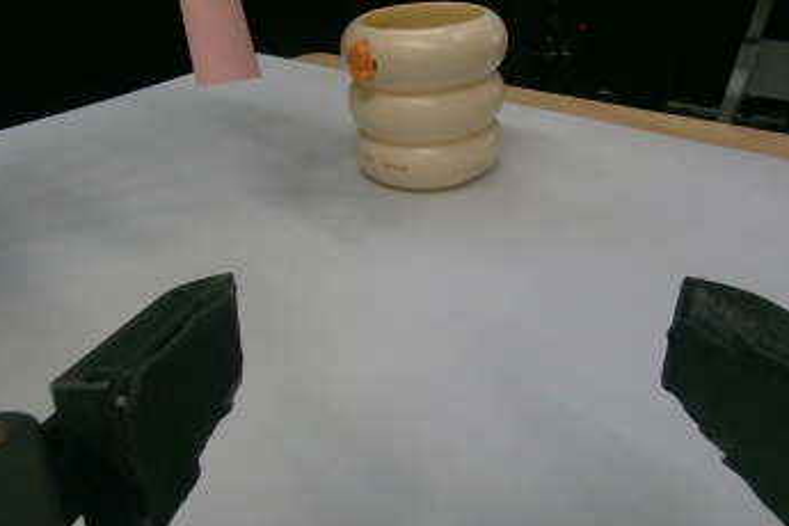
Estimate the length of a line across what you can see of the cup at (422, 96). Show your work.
Actual size ≈ 9.6 cm
Edge pixels: (348, 96), (501, 96)
Apparent size = 501 - 348 = 153 px
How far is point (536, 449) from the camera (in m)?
0.18
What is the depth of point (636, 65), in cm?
165.2
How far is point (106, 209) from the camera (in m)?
0.34
